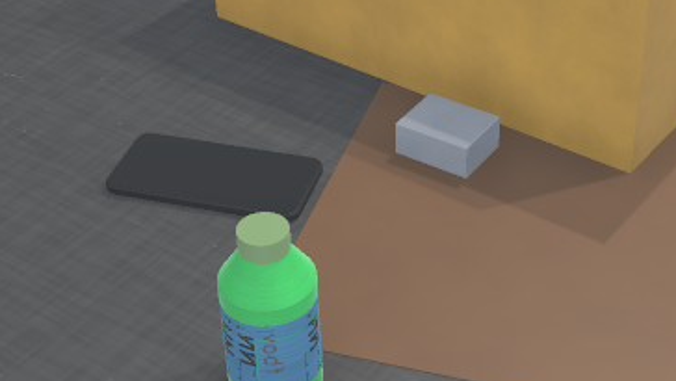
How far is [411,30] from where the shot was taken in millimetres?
1034

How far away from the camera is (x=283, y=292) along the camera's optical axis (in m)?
0.75

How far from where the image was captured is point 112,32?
115.8 centimetres

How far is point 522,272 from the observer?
88.9 centimetres

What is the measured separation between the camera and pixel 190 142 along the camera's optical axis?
100.8cm

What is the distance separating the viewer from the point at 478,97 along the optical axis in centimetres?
102.5

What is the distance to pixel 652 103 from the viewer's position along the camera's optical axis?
0.96 metres

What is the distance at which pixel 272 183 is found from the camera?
3.164 ft

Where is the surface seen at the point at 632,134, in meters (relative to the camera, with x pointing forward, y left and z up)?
(0.950, -0.207, 0.039)

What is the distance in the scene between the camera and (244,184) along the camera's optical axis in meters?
0.96
